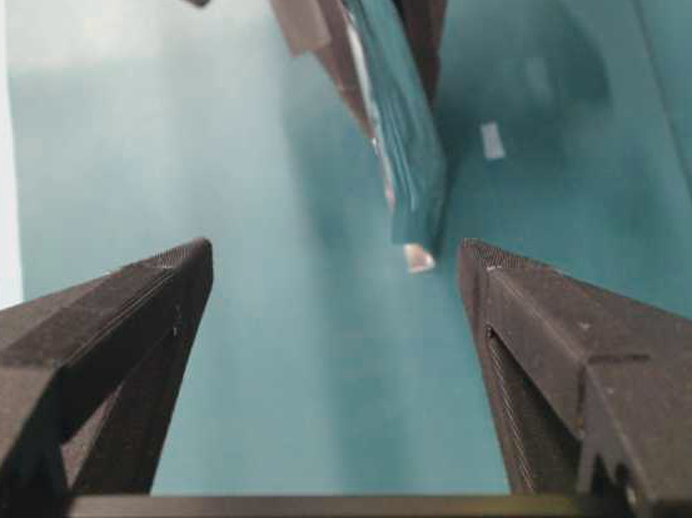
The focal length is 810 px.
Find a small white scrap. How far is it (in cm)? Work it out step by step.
Location: (492, 142)
Edge pixels: (489, 123), (495, 159)
Apparent size = √((495 − 489)² + (159 − 123)²) = 36 px
Physical size ≈ 1.9 cm
Distance = focal length × physical size / apparent size = 810 × 1.9 / 36 = 42.8 cm
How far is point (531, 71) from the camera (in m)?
0.41
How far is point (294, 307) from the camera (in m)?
0.39
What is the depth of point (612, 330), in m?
0.10
